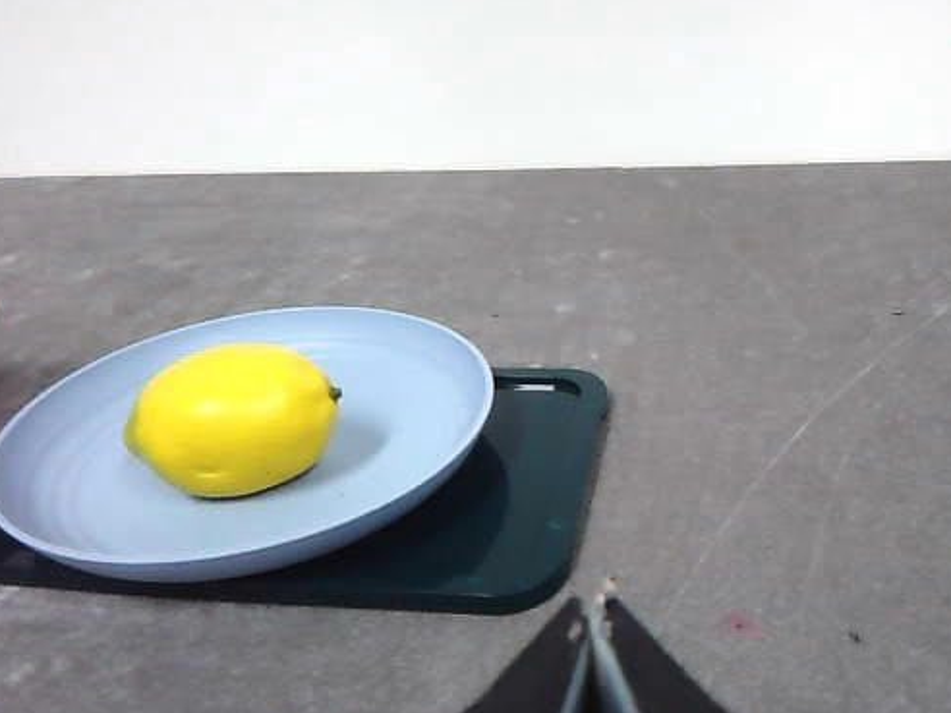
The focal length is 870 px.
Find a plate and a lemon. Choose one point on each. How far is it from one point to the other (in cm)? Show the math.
Plate: pixel (62, 484), depth ≈ 35.1 cm
Lemon: pixel (234, 420), depth ≈ 32.0 cm
Offset in the image plane ≈ 8.5 cm
Depth offset = 35.1 - 32.0 = 3.1 cm
Straight-line distance = √(offset in the image plane² + depth offset²) = √(8.5² + 3.1²) = 9.0 cm
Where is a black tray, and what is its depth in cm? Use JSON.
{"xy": [488, 545], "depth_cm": 32.6}
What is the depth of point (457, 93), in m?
0.725
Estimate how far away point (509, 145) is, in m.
0.745
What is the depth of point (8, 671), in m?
0.291
